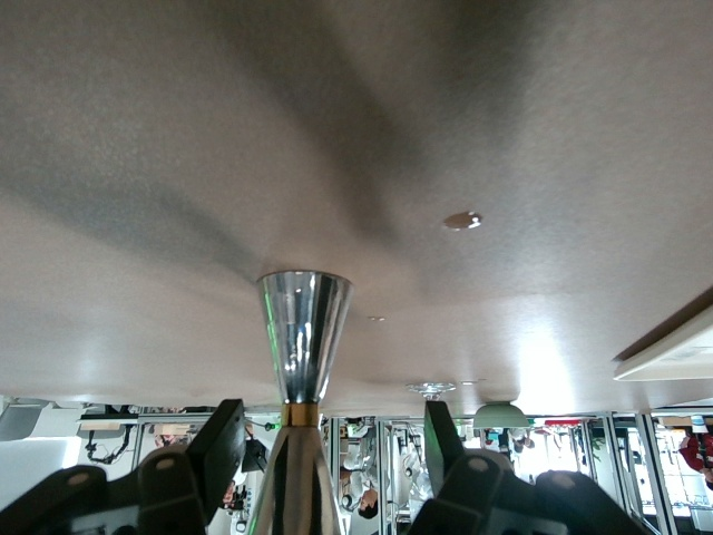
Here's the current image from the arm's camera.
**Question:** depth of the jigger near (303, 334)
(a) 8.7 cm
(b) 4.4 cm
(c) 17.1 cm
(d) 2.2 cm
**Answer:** c

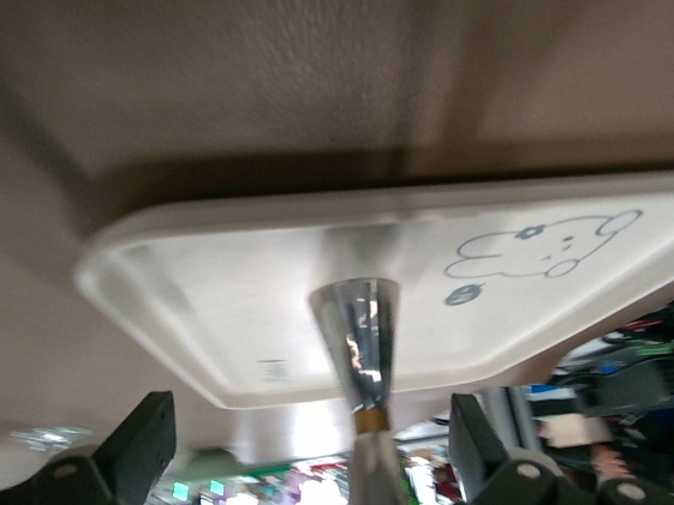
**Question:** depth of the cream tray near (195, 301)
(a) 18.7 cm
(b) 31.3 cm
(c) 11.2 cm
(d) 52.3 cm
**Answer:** a

